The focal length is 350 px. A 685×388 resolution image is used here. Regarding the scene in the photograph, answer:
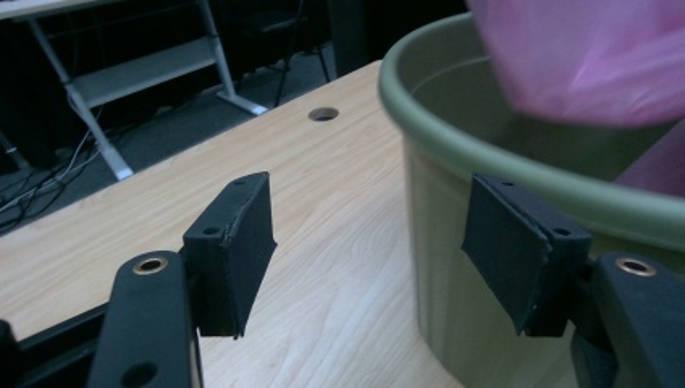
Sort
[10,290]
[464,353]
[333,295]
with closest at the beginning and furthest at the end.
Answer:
[464,353]
[333,295]
[10,290]

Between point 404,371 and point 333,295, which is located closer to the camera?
point 404,371

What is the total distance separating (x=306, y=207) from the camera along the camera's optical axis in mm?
395

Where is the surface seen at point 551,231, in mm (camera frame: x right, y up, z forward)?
(43, -8, 71)

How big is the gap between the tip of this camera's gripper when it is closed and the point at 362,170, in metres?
0.33

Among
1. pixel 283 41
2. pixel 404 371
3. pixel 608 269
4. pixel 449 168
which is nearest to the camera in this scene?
pixel 608 269

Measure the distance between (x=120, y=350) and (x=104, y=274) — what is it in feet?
1.18

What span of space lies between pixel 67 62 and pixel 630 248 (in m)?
2.15

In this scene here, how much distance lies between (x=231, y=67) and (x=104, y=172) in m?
0.98

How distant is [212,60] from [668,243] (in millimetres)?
2224

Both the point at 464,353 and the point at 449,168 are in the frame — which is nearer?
the point at 449,168

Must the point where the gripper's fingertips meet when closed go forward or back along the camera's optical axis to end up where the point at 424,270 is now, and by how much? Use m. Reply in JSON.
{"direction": "forward", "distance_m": 0.092}

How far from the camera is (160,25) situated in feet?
5.91

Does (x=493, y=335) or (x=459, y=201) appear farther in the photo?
(x=493, y=335)

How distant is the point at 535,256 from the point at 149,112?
232.1 centimetres

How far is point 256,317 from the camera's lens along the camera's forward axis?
0.29 m

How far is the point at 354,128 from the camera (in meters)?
0.52

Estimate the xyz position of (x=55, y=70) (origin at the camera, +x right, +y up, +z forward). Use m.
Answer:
(-1.289, 0.558, 1.562)

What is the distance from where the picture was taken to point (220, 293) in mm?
75

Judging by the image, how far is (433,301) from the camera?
0.21 meters

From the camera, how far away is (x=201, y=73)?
2.13 metres

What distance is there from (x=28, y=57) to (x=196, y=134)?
73.7cm

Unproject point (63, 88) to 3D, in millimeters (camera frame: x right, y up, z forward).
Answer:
(-1315, 502, 1639)

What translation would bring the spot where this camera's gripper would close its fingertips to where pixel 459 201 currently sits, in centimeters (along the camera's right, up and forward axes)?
(3.7, 0.5, 2.7)

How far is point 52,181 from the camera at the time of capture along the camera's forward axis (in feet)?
5.36

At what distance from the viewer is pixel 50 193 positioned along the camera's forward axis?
1569mm

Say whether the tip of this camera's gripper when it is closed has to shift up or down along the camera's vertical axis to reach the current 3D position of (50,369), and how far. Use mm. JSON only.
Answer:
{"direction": "down", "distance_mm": 22}
